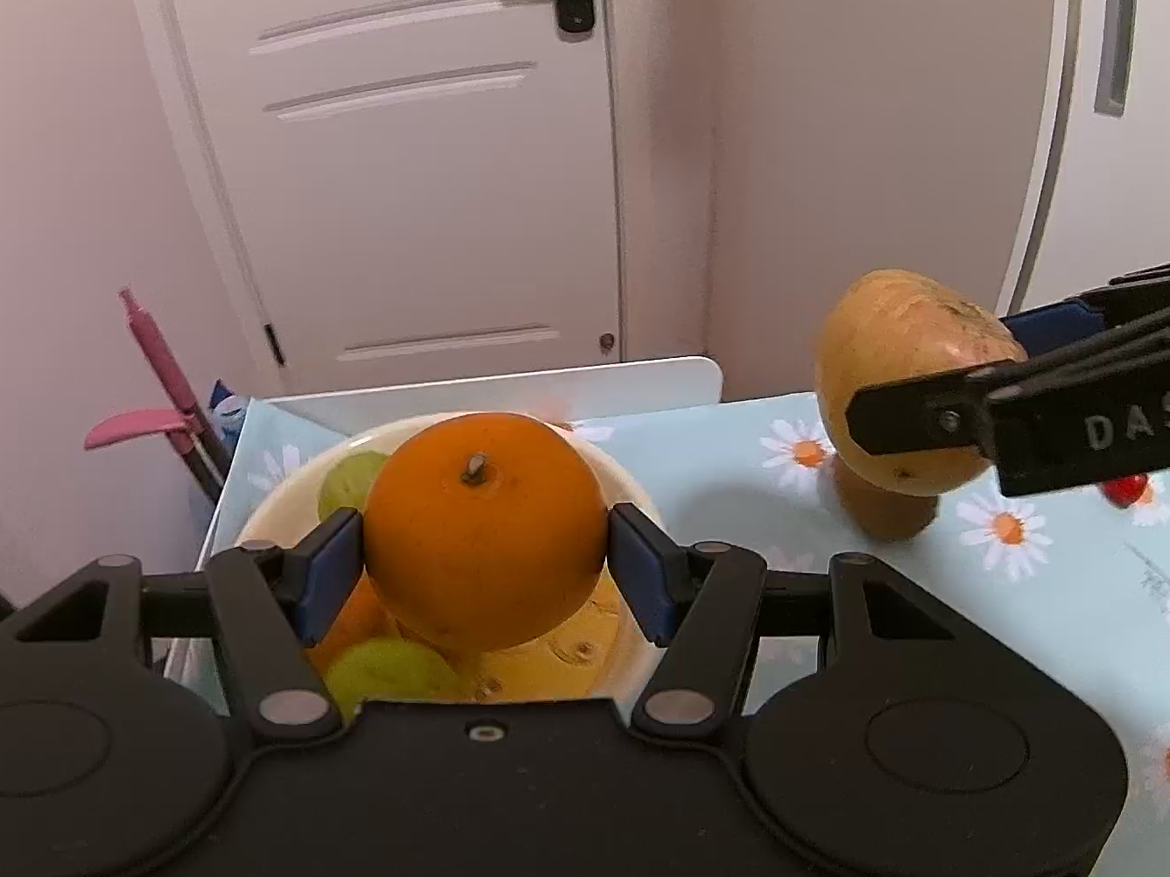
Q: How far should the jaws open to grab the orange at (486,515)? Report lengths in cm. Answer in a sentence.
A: The real width of the orange at (486,515) is roughly 5.4 cm.
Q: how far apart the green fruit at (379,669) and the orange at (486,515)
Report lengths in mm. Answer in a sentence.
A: distance from the green fruit at (379,669) to the orange at (486,515) is roughly 116 mm
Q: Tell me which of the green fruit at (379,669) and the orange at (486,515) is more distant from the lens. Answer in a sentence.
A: Of the green fruit at (379,669) and the orange at (486,515), the one sitting further away is the green fruit.
